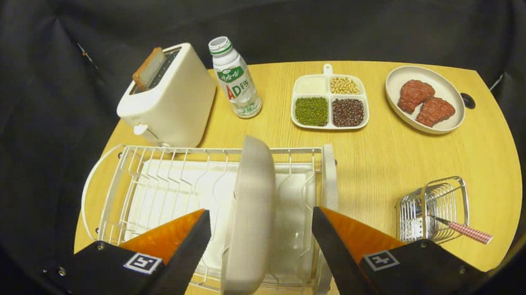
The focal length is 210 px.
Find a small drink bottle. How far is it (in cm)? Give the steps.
Location: (235, 78)
Endpoints: (219, 83), (249, 71)
Apparent size = √((249 − 219)² + (83 − 71)²) = 32 px
Real size ≈ 5.6 cm
Depth = focal length × real size ÷ apparent size = 210 × 5.6 ÷ 32 = 36.8 cm
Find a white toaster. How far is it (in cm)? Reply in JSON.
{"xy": [169, 96], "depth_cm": 31.7}
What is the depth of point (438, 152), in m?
0.289
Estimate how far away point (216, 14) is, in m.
0.456
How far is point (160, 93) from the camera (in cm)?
30.0
